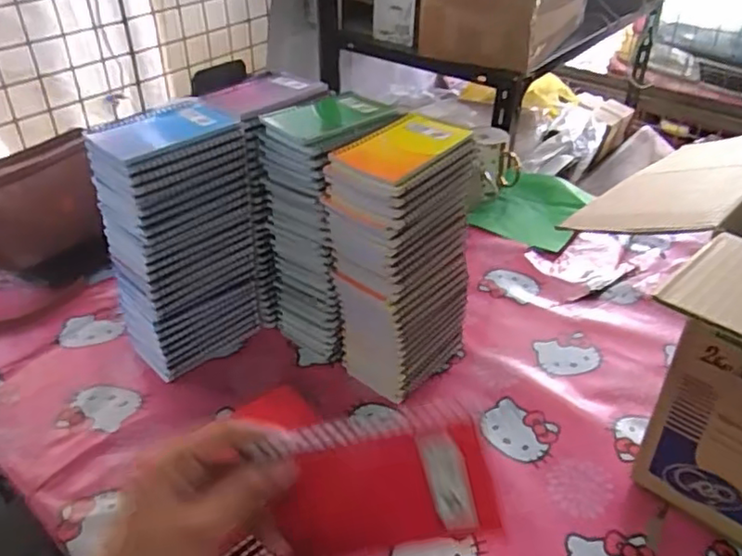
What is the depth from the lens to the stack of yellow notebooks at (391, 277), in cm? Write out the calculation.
Edges: (404, 115), (389, 403)
Real size parallel to the image plane ≈ 31.9 cm
Apparent size = √((404 - 389)² + (403 - 115)²) = 288 px
Focal length ≈ 630 px
Distance = focal length × real size / apparent size = 630 × 31.9 / 288 = 69.8 cm
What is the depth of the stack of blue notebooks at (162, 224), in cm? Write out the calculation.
Edges: (157, 109), (213, 360)
Real size parallel to the image plane ≈ 29.2 cm
Apparent size = √((213 - 157)² + (360 - 109)²) = 257 px
Distance = focal length × real size / apparent size = 630 × 29.2 / 257 = 71.6 cm
